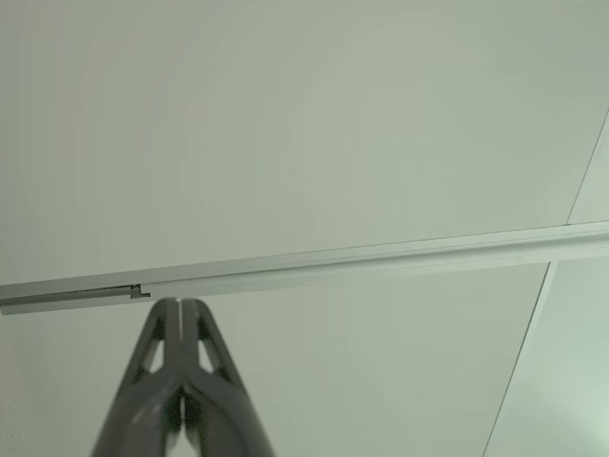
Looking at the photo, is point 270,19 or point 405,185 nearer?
point 270,19

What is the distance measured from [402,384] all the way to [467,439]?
0.708ft

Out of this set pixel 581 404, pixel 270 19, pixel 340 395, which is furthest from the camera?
pixel 581 404

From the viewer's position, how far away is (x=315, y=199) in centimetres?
63.7

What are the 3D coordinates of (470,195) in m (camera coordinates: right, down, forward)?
(0.213, -0.043, 0.688)

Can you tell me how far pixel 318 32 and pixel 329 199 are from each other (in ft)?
0.679

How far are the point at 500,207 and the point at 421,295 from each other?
6.38 inches

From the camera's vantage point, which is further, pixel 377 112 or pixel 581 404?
pixel 581 404

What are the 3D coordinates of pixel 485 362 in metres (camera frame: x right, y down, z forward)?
(0.290, 0.222, 0.841)

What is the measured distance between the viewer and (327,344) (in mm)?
753

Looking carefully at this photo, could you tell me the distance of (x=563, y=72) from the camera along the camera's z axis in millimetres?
641

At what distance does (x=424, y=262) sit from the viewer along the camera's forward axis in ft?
2.372

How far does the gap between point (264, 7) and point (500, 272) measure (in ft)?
1.668

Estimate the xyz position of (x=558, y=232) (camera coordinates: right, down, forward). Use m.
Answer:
(0.348, 0.007, 0.746)

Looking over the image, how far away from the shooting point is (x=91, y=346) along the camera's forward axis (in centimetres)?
66.0

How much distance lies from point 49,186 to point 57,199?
1.9 centimetres

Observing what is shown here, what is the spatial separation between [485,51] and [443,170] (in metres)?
0.146

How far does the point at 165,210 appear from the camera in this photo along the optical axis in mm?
591

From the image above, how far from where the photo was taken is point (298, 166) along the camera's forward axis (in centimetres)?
61.0

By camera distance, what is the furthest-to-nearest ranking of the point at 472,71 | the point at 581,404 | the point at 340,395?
the point at 581,404, the point at 340,395, the point at 472,71

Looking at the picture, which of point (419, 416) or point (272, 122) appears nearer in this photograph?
point (272, 122)

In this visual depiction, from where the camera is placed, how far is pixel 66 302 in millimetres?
622

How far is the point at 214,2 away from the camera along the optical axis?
0.504 m
